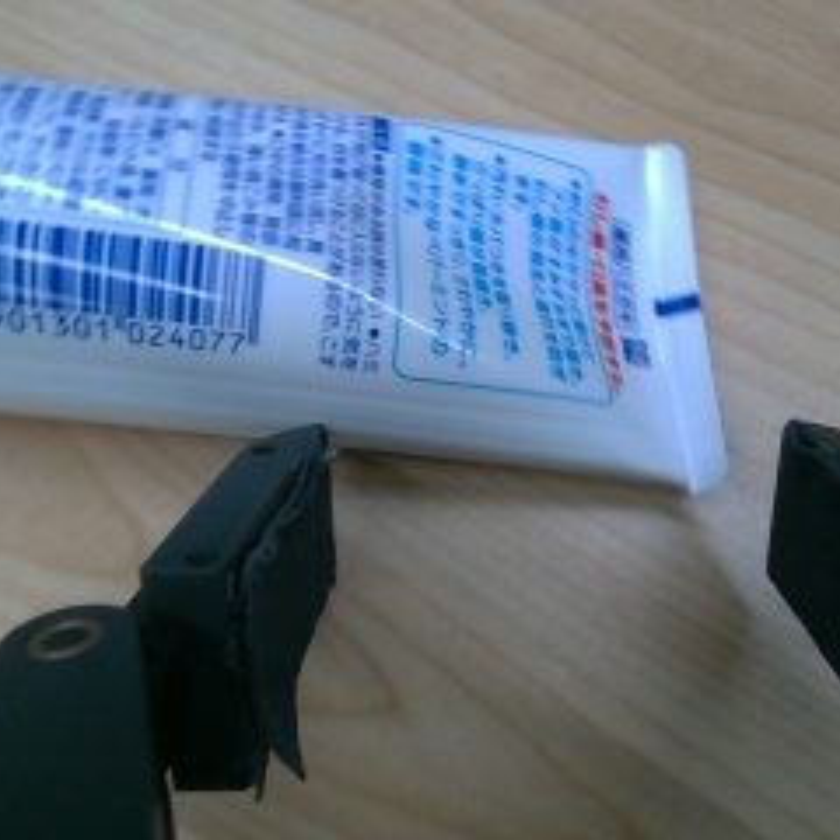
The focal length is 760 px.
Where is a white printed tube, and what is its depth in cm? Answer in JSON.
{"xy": [50, 250], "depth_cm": 10.8}
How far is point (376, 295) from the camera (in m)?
0.116
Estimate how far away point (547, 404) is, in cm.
12.0
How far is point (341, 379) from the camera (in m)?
0.117
